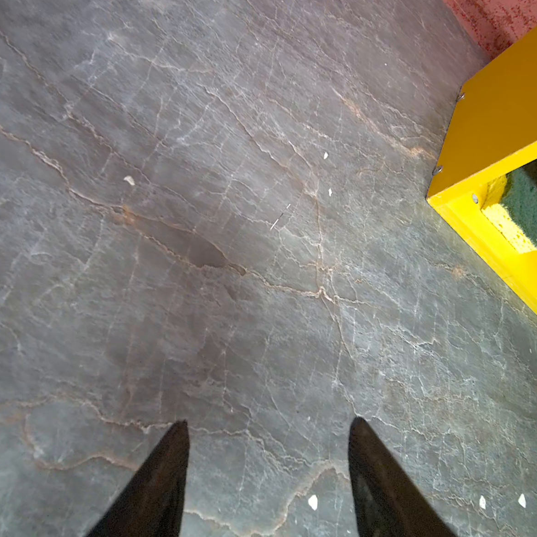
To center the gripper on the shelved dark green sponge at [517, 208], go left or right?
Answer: Right.
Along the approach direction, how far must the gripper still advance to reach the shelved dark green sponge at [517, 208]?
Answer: Around 21.1 cm.
